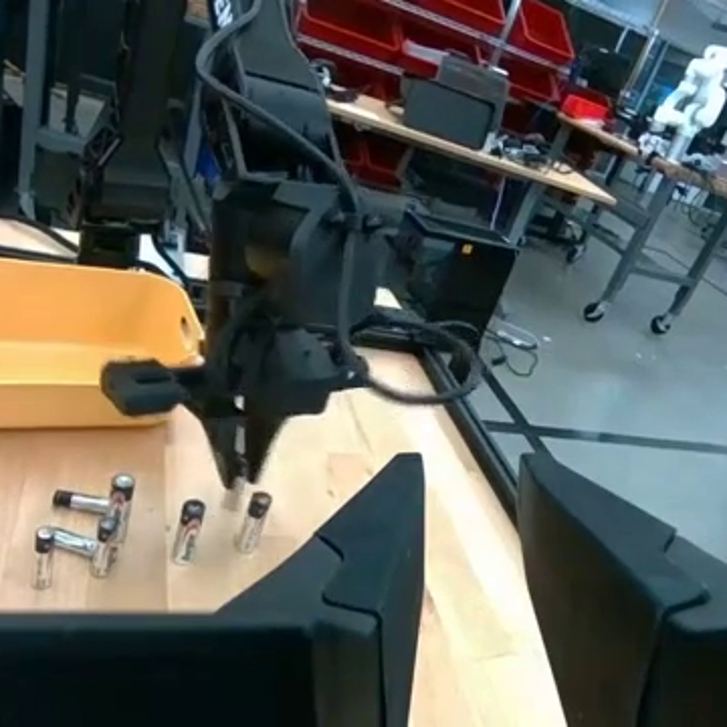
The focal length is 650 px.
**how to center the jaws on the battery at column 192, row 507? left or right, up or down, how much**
14.8 centimetres to the left and 17.1 centimetres down to line up with the battery at column 192, row 507.

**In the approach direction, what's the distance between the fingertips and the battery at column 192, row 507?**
Looks like 25.6 centimetres.

